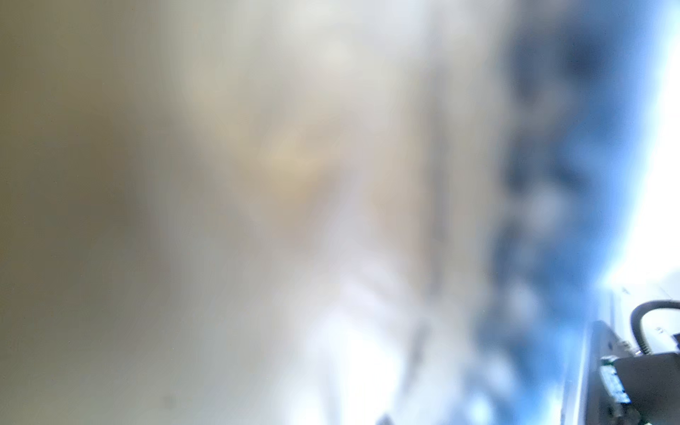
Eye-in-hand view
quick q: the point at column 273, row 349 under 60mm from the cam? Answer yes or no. No.
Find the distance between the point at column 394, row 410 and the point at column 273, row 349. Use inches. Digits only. 3.1
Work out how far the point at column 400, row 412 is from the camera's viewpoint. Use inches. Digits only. 2.4
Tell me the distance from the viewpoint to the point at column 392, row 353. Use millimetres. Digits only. 153
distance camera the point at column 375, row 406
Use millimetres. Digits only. 150
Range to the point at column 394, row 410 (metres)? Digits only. 0.063
